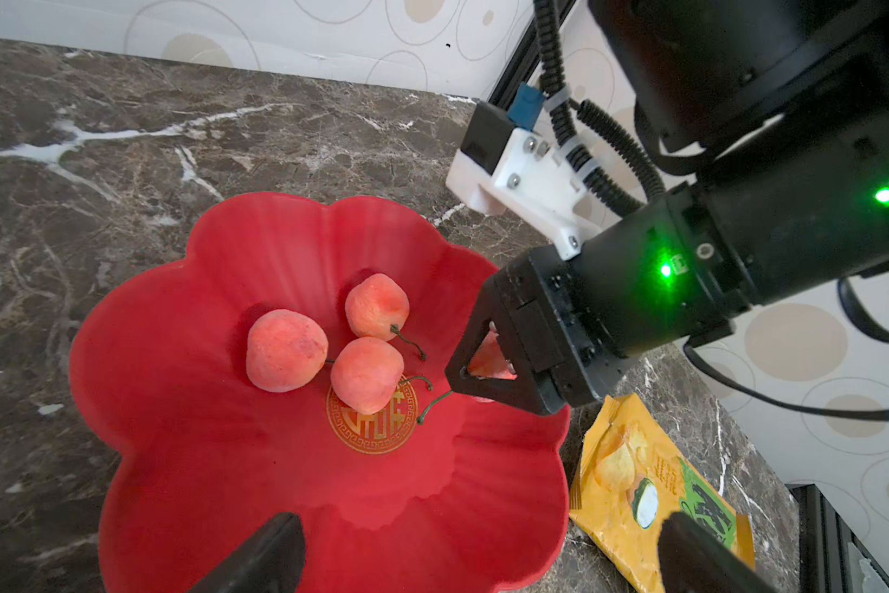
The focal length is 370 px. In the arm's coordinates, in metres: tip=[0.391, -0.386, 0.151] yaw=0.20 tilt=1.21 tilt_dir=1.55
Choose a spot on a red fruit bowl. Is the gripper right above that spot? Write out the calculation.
Red fruit bowl: pixel (432, 509)
Going straight down, the gripper lands at: (360, 580)
Error right in the picture ≈ 0.041 m
Error up in the picture ≈ 0.038 m
Picture right, in the arm's axes = (cos(yaw), sin(yaw)) = (cos(0.20), sin(0.20)) = (0.980, 0.199)
Picture up, in the arm's axes = (-sin(yaw), cos(yaw)) = (-0.199, 0.980)
Move = error right * picture right + error up * picture up = 0.041 * (0.980, 0.199) + 0.038 * (-0.199, 0.980) = (0.033, 0.045) m
Goal = tip + move = (0.391, -0.386) + (0.033, 0.045) = (0.424, -0.341) m
Length of the move = sqrt(0.033^2 + 0.045^2) = 0.056 m
Lined up (within 0.02 m)? 0.056 >= 0.02, so no
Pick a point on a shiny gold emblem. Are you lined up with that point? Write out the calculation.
Shiny gold emblem: pixel (378, 432)
Going straight down, the gripper lands at: (360, 580)
Error right in the picture ≈ 0.001 m
Error up in the picture ≈ 0.076 m
Picture right, in the arm's axes = (cos(yaw), sin(yaw)) = (cos(0.20), sin(0.20)) = (0.980, 0.199)
Picture up, in the arm's axes = (-sin(yaw), cos(yaw)) = (-0.199, 0.980)
Move = error right * picture right + error up * picture up = 0.001 * (0.980, 0.199) + 0.076 * (-0.199, 0.980) = (-0.014, 0.075) m
Goal = tip + move = (0.391, -0.386) + (-0.014, 0.075) = (0.377, -0.311) m
Length of the move = sqrt((-0.014)^2 + 0.075^2) = 0.076 m
Lined up (within 0.02 m)? 0.076 >= 0.02, so no
